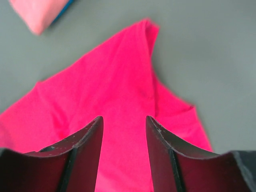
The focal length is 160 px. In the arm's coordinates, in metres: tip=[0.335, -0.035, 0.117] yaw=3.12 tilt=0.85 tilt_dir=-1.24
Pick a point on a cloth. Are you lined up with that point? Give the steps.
Cloth: pixel (107, 79)
Going straight down, the gripper lands at: (147, 105)
Offset right in the image: about -0.064 m
Offset up in the image: about 0.039 m
Image right, in the arm's axes = (cos(yaw), sin(yaw)) = (cos(3.12), sin(3.12)) = (-1.000, 0.022)
Image up, in the arm's axes = (-sin(yaw), cos(yaw)) = (-0.022, -1.000)
Move = offset right * image right + offset up * image up = -0.064 * (-1.000, 0.022) + 0.039 * (-0.022, -1.000) = (0.063, -0.040) m
Target = tip + move = (0.335, -0.035) + (0.063, -0.040) = (0.398, -0.075) m
Length of the move = sqrt(0.063^2 + (-0.040)^2) = 0.075 m
Lined up (within 0.02 m)? 0.075 >= 0.02, so no
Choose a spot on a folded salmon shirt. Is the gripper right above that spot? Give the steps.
Folded salmon shirt: pixel (38, 11)
Going straight down, the gripper lands at: (147, 105)
Offset right in the image: about -0.162 m
Offset up in the image: about 0.141 m
Image right, in the arm's axes = (cos(yaw), sin(yaw)) = (cos(3.12), sin(3.12)) = (-1.000, 0.022)
Image up, in the arm's axes = (-sin(yaw), cos(yaw)) = (-0.022, -1.000)
Move = offset right * image right + offset up * image up = -0.162 * (-1.000, 0.022) + 0.141 * (-0.022, -1.000) = (0.159, -0.145) m
Target = tip + move = (0.335, -0.035) + (0.159, -0.145) = (0.494, -0.180) m
Length of the move = sqrt(0.159^2 + (-0.145)^2) = 0.215 m
Lined up (within 0.02 m)? 0.215 >= 0.02, so no
